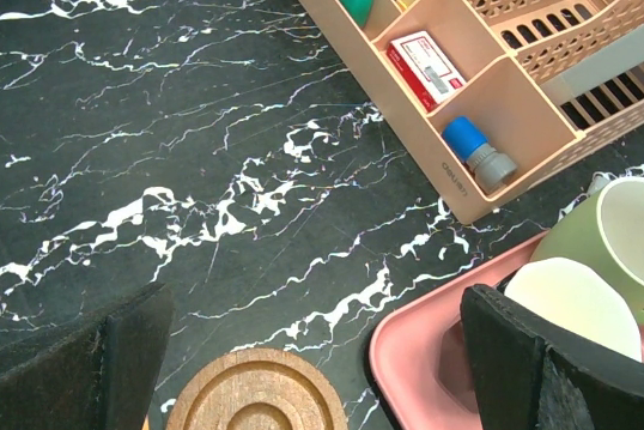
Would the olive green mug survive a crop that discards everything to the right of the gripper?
no
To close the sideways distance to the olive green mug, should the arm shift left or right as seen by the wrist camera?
right
